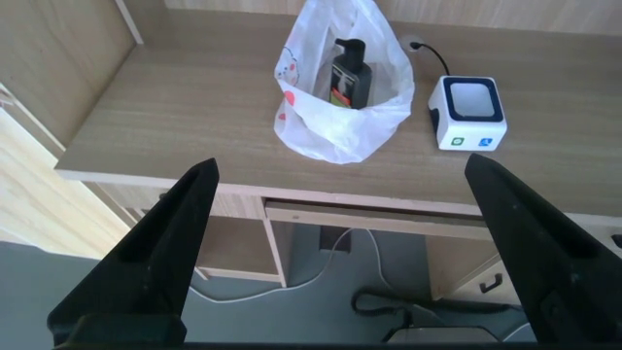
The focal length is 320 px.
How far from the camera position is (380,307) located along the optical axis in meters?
1.020

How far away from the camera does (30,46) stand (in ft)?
1.502

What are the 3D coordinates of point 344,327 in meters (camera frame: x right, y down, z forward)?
(0.114, 0.441, 0.989)

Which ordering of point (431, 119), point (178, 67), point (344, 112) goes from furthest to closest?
point (178, 67)
point (431, 119)
point (344, 112)

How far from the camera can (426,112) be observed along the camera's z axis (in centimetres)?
55.8

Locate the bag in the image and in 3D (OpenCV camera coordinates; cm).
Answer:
(340, 87), at (5.2, -14.4, 50.0)

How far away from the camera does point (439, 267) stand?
985mm

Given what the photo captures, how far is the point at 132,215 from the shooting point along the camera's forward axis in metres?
0.746

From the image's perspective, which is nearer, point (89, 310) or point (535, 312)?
point (89, 310)

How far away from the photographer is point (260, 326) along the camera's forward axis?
3.258ft

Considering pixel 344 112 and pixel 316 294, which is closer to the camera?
pixel 344 112

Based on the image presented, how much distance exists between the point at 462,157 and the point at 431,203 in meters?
0.103

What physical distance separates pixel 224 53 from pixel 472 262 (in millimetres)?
728

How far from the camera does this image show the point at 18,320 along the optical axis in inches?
40.47

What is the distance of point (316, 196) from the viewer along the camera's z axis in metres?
0.475

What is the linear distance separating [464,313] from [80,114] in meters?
1.117

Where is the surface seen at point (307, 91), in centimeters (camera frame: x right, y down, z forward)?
(0.1, -14.6, 53.0)

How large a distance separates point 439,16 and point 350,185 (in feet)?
1.546
